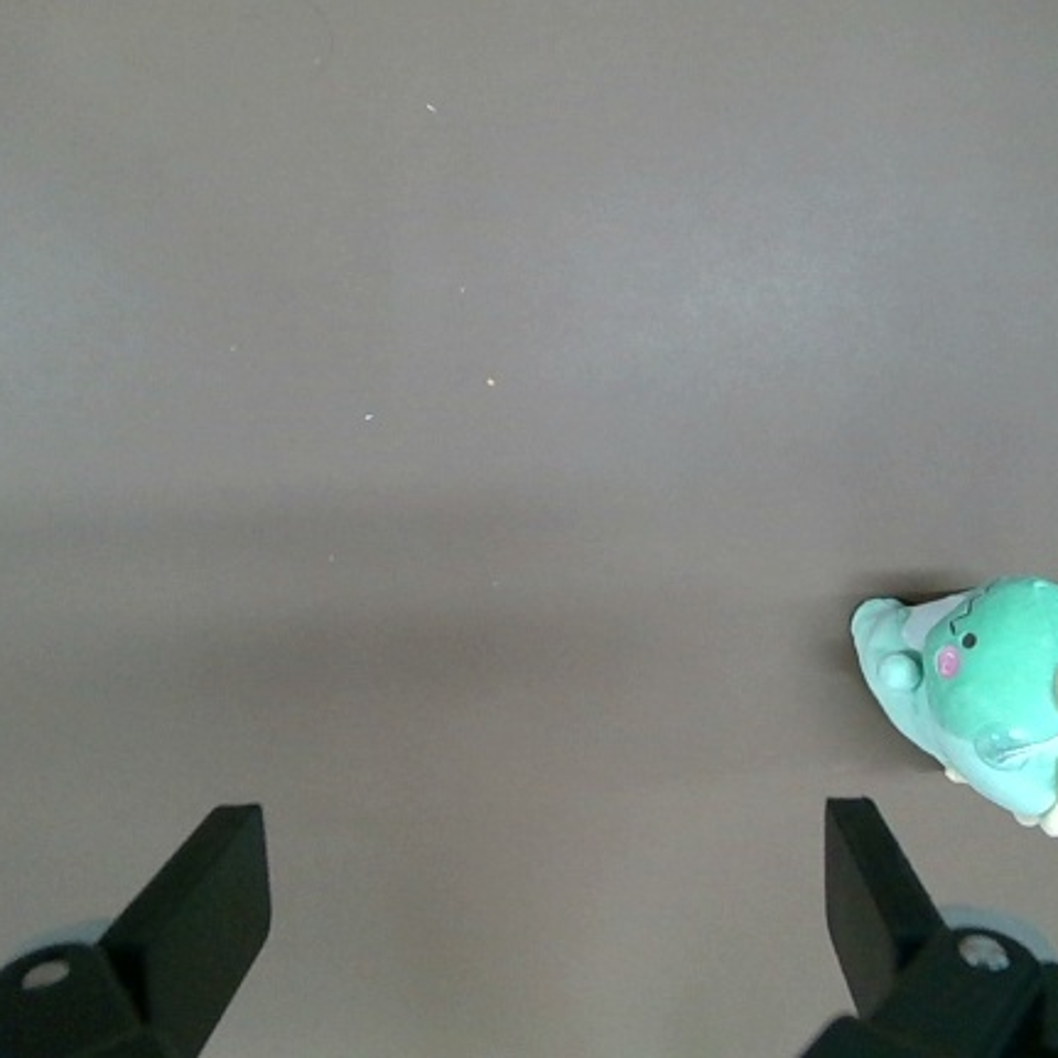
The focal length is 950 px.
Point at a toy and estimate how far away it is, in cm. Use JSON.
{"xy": [1000, 676], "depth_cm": 47.7}
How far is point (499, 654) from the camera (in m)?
0.64
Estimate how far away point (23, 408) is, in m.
0.62
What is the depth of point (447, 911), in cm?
65.8
